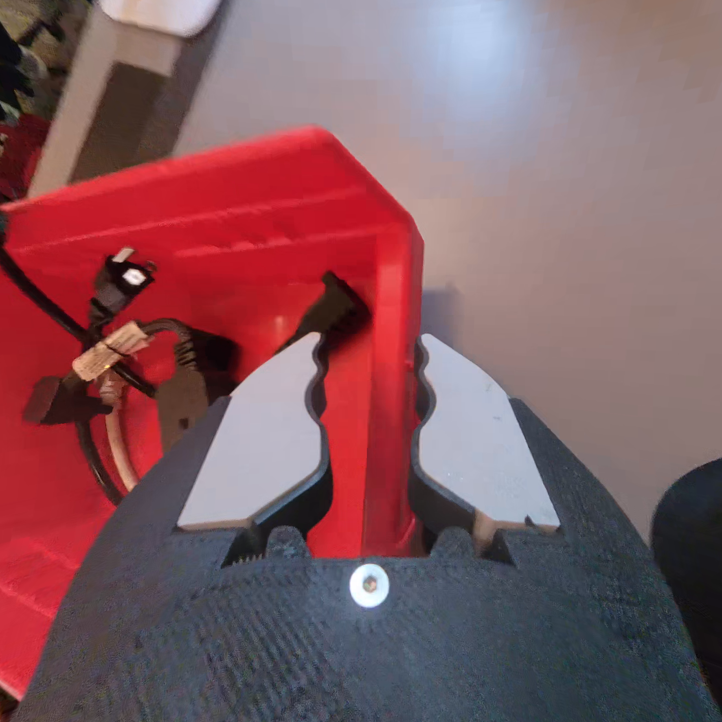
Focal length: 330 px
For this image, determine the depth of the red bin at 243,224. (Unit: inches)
~6.1 inches
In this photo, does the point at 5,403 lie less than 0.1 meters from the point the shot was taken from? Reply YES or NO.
NO
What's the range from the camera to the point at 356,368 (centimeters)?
~19.9 centimeters
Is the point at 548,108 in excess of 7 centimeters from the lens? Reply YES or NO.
YES
